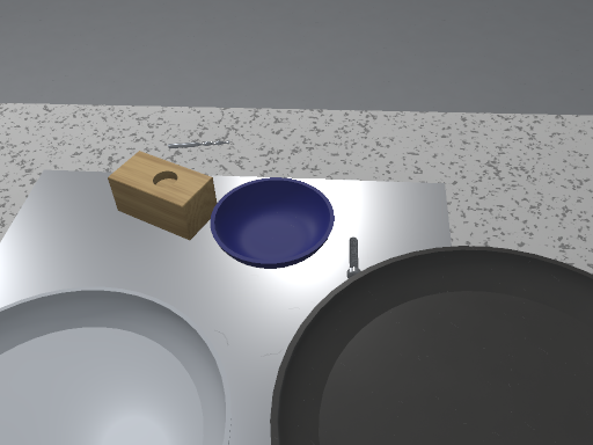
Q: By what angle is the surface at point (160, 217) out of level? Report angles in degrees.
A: ~90°
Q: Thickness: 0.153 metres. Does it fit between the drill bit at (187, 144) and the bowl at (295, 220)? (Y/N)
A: N
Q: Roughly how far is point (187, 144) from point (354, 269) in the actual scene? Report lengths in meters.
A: ~0.197 metres
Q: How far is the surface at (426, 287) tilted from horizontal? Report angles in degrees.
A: ~21°
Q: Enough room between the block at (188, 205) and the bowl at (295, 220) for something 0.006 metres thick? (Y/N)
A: Y
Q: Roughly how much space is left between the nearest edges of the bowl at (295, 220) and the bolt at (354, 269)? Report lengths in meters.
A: ~0.016 metres
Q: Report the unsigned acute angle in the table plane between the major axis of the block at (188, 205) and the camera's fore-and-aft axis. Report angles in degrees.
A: ~58°
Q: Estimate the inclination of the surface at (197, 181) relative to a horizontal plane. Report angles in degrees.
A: ~1°
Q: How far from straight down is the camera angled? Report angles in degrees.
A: ~46°
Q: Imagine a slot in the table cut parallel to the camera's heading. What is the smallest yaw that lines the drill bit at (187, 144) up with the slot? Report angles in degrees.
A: ~88°
